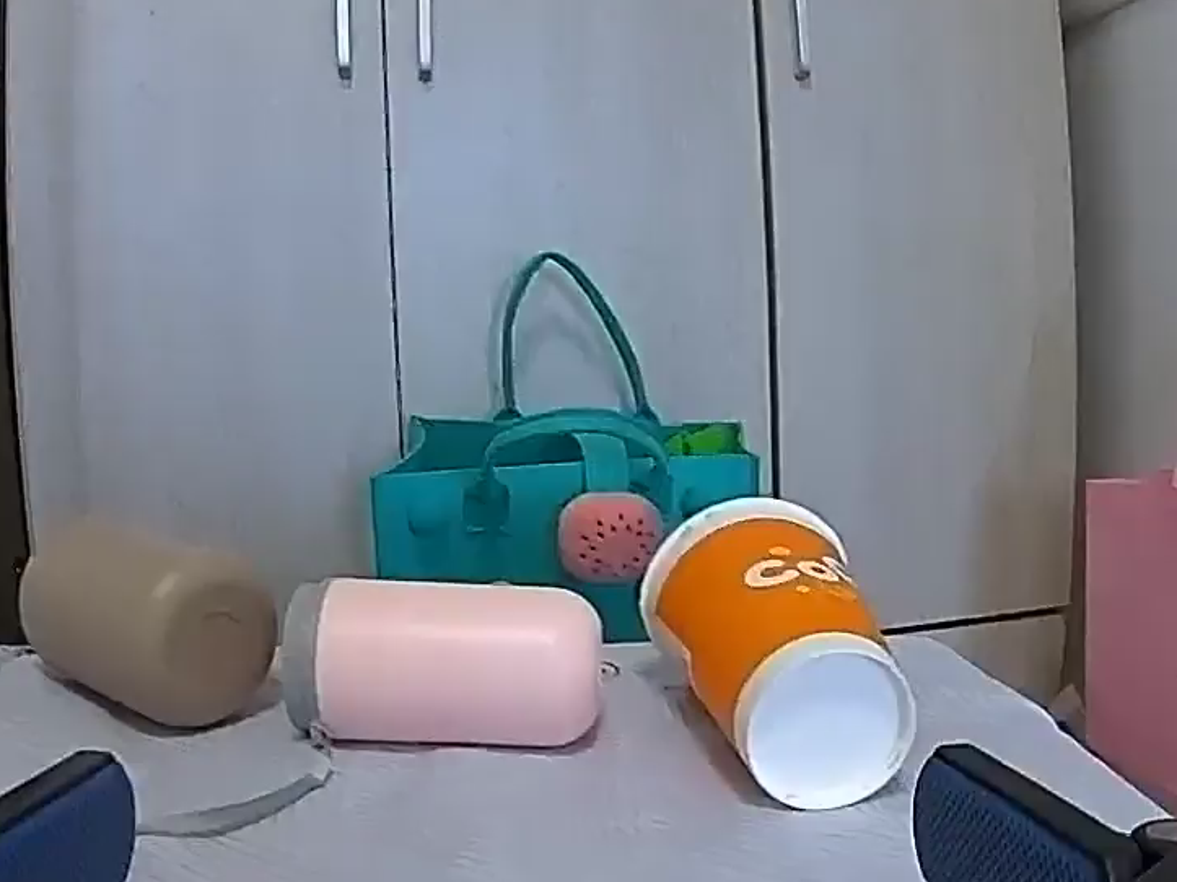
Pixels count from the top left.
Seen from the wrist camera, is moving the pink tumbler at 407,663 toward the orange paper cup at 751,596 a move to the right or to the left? Right.
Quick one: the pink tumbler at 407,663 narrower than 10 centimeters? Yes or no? Yes.
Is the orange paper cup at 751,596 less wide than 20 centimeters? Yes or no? Yes.
